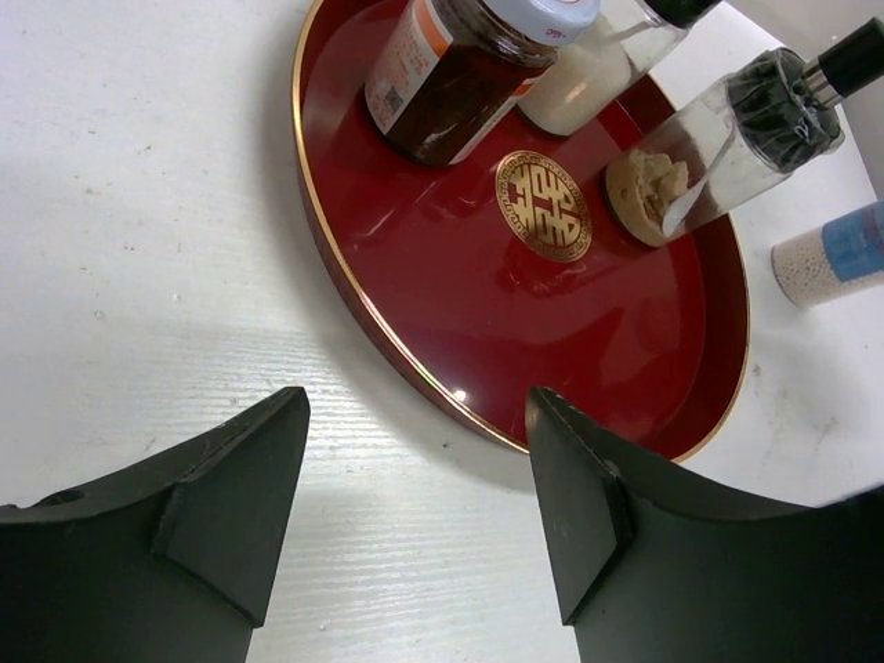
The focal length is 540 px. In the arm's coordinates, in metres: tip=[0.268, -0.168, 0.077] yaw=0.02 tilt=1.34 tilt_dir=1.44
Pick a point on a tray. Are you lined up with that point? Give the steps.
Tray: at (486, 310)
Where the gripper would land, going straight down: (328, 443)
Offset right in the image ≈ 0.071 m
Offset up in the image ≈ 0.071 m
Image right, in the arm's axes = (cos(yaw), sin(yaw)) = (cos(0.02), sin(0.02)) = (1.000, 0.020)
Image up, in the arm's axes = (-sin(yaw), cos(yaw)) = (-0.020, 1.000)
Move = offset right · image right + offset up · image up = 0.071 · (1.000, 0.020) + 0.071 · (-0.020, 1.000) = (0.070, 0.072) m
Goal = tip + move = (0.268, -0.168) + (0.070, 0.072) = (0.338, -0.096) m
Distance to move = √(0.070² + 0.072²) = 0.100 m
Lined up (within 0.02 m)? 0.100 ≥ 0.02, so no
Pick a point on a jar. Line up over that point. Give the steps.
Jar: at (459, 61)
Where the gripper would land, going straight down: (328, 443)
Offset right in the image ≈ 0.015 m
Offset up in the image ≈ 0.137 m
Image right, in the arm's axes = (cos(yaw), sin(yaw)) = (cos(0.02), sin(0.02)) = (1.000, 0.020)
Image up, in the arm's axes = (-sin(yaw), cos(yaw)) = (-0.020, 1.000)
Move = offset right · image right + offset up · image up = 0.015 · (1.000, 0.020) + 0.137 · (-0.020, 1.000) = (0.012, 0.137) m
Goal = tip + move = (0.268, -0.168) + (0.012, 0.137) = (0.280, -0.031) m
Distance to move = √(0.012² + 0.137²) = 0.138 m
Lined up before the move (within 0.02 m)? 0.138 ≥ 0.02, so no
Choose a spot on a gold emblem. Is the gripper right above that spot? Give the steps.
Gold emblem: at (542, 200)
Where the gripper would land, going straight down: (328, 443)
Offset right in the image ≈ 0.111 m
Offset up in the image ≈ 0.148 m
Image right, in the arm's axes = (cos(yaw), sin(yaw)) = (cos(0.02), sin(0.02)) = (1.000, 0.020)
Image up, in the arm's axes = (-sin(yaw), cos(yaw)) = (-0.020, 1.000)
Move = offset right · image right + offset up · image up = 0.111 · (1.000, 0.020) + 0.148 · (-0.020, 1.000) = (0.108, 0.150) m
Goal = tip + move = (0.268, -0.168) + (0.108, 0.150) = (0.376, -0.018) m
Distance to move = √(0.108² + 0.150²) = 0.185 m
Lined up (within 0.02 m)? 0.185 ≥ 0.02, so no
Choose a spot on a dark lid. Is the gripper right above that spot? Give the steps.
Dark lid: at (851, 65)
Where the gripper would land, going straight down: (328, 443)
Offset right in the image ≈ 0.183 m
Offset up in the image ≈ 0.166 m
Image right, in the arm's axes = (cos(yaw), sin(yaw)) = (cos(0.02), sin(0.02)) = (1.000, 0.020)
Image up, in the arm's axes = (-sin(yaw), cos(yaw)) = (-0.020, 1.000)
Move = offset right · image right + offset up · image up = 0.183 · (1.000, 0.020) + 0.166 · (-0.020, 1.000) = (0.180, 0.170) m
Goal = tip + move = (0.268, -0.168) + (0.180, 0.170) = (0.448, 0.002) m
Distance to move = √(0.180² + 0.170²) = 0.248 m
Lined up (within 0.02 m)? 0.248 ≥ 0.02, so no
